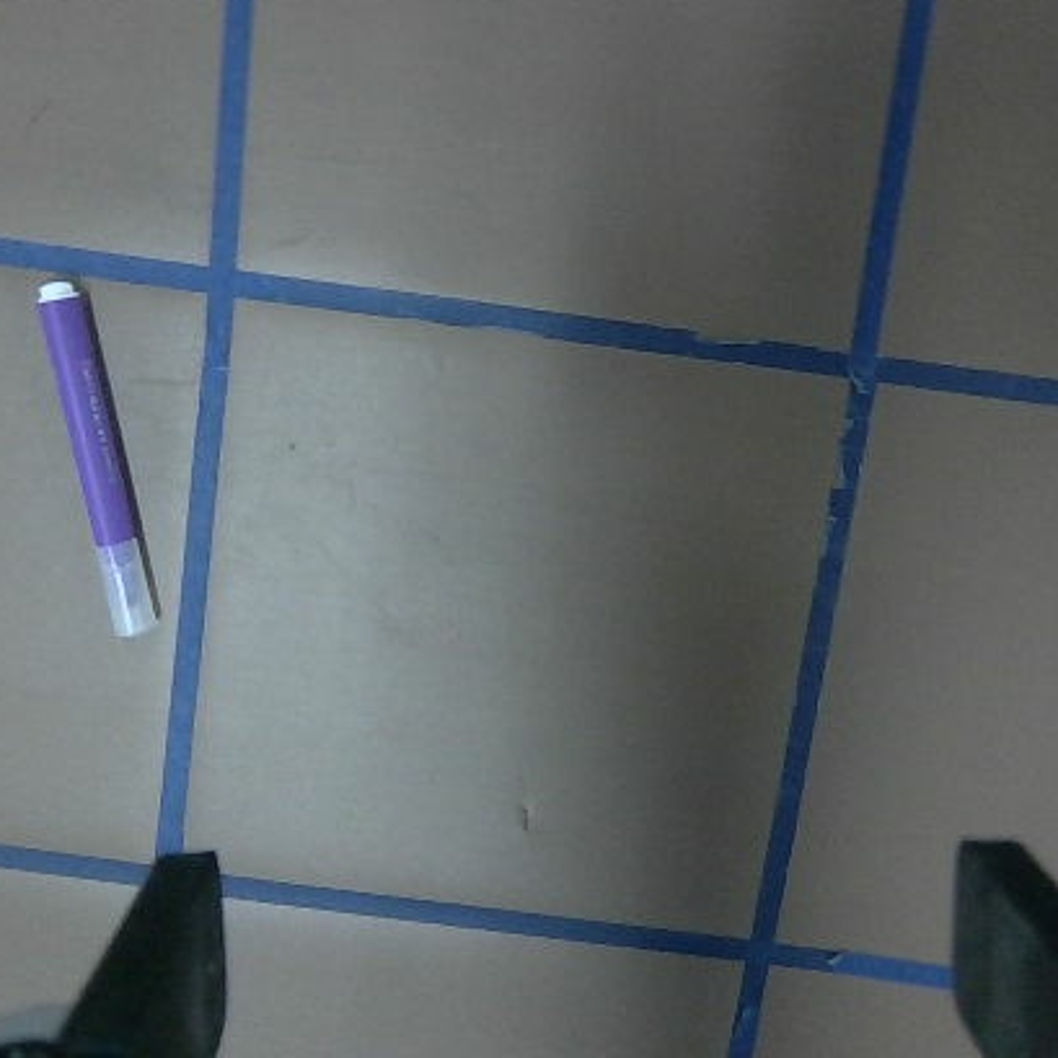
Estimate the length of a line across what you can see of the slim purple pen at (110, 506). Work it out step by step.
Physical size ≈ 13.5 cm
Edges: (57, 283), (141, 633)
Apparent size = √((141 - 57)² + (633 - 283)²) = 360 px
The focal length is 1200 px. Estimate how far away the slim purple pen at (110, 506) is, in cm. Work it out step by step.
Depth = focal length × physical size / apparent size = 1200 × 13.5 / 360 = 45.0 cm
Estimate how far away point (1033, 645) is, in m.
0.47
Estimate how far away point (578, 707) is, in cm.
47.2
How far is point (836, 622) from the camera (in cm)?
46.6
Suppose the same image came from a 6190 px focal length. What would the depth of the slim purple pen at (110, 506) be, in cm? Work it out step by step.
Depth = focal length × physical size / apparent size = 6190 × 13.5 / 360 = 232.1 cm
